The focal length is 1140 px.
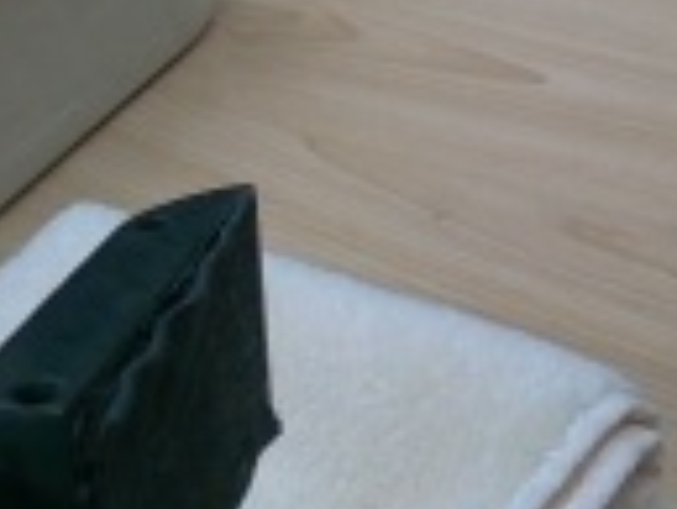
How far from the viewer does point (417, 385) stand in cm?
20.9

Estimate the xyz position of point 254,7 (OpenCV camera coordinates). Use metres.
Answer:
(-0.028, -0.087, 0.408)

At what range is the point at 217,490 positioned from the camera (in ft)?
0.294

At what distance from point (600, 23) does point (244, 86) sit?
11.7cm

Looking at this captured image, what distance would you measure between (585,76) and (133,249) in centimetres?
27.2

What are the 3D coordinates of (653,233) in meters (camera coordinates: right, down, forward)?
(0.082, -0.005, 0.291)

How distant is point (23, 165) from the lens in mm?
357

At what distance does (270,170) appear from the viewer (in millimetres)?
345

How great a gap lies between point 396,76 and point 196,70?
7.0 cm

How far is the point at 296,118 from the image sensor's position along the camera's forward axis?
360 mm

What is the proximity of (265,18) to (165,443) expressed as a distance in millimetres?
337

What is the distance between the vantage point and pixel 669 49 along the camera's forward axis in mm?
340

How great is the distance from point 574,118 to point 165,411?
0.877 feet

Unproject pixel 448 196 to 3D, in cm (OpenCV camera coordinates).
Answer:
(3.1, -1.6, 32.0)

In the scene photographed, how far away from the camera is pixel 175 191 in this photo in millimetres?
350

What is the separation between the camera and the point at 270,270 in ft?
0.778

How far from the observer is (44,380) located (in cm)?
7.2

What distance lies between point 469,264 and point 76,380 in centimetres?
23.4
